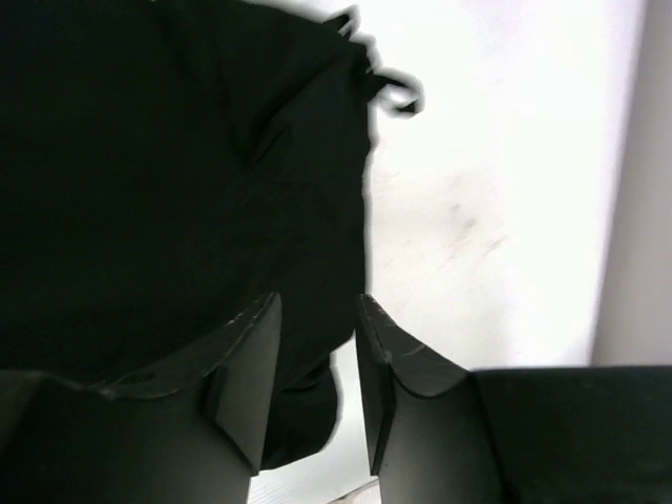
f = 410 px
Query: distance camera the spot at pixel (433, 348)
Report lengths in centimeters.
Result: 44.1 cm
Query: Now determine: the spot at pixel (418, 75) or the spot at pixel (561, 85), which is farther from the camera?
Result: The spot at pixel (561, 85)
Query: So how far away from us is the spot at pixel (590, 39) in this picture? Report lengths in centimeters.
Result: 54.6 cm
Query: The spot at pixel (227, 412) from the spot at pixel (590, 39), distance? Report lengths in centimeters.
Result: 67.2 cm
Query: The spot at pixel (457, 28) further away than the spot at pixel (227, 412)? True or false?
Result: True
Query: At what distance from the camera does the spot at pixel (422, 298) appear? Report lengths in centimeters.
Result: 41.9 cm
